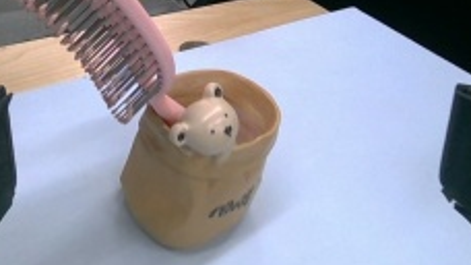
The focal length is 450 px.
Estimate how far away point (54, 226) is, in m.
0.257
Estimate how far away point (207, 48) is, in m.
0.449
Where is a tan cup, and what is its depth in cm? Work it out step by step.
Position in the image: (191, 191)
Endpoints: (136, 136), (258, 181)
Size in pixels = √((258 − 136)² + (181 − 136)²) = 130 px
Real size ≈ 7.2 cm
Depth = focal length × real size / size in pixels = 450 × 7.2 / 130 = 24.9 cm
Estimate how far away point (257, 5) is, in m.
0.597
